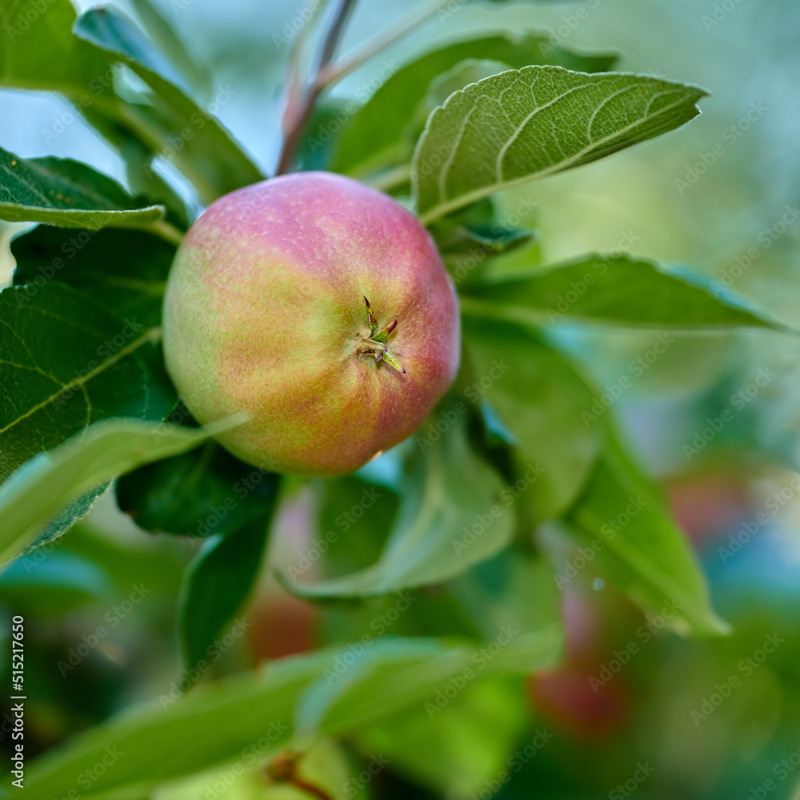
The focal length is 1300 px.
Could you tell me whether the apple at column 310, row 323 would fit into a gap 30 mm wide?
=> no
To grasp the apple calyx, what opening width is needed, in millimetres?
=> 10 mm
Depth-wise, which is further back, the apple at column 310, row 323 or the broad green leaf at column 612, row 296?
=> the broad green leaf
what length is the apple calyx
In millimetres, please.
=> 18 mm
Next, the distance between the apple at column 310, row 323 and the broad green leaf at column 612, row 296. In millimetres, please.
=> 109 mm
